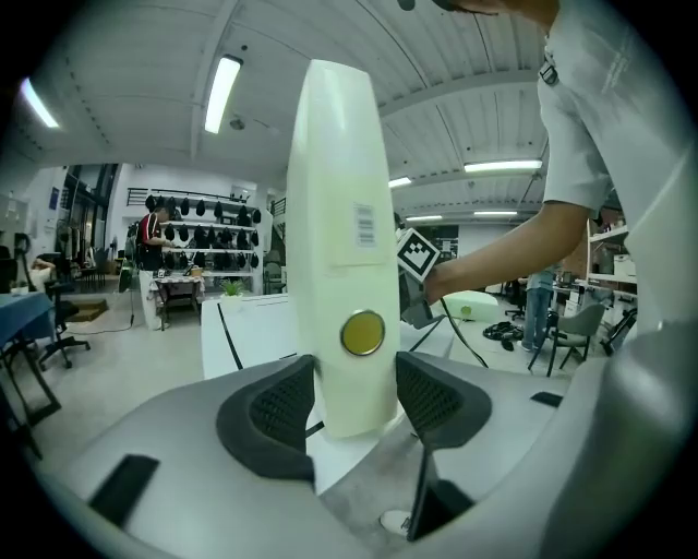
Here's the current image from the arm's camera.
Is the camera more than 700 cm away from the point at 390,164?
No
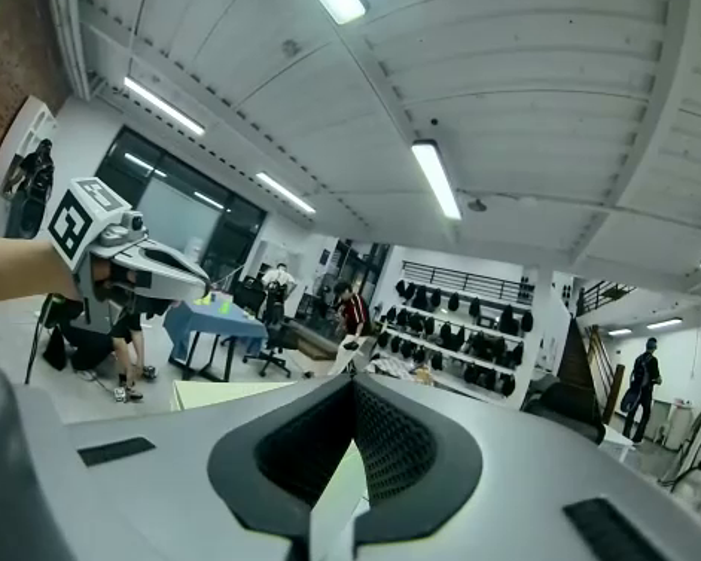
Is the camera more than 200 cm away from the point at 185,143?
Yes
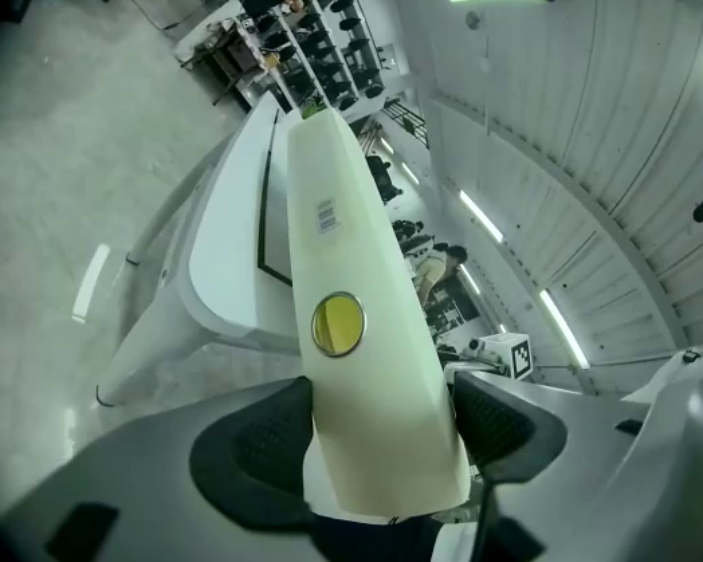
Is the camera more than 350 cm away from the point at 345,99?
No
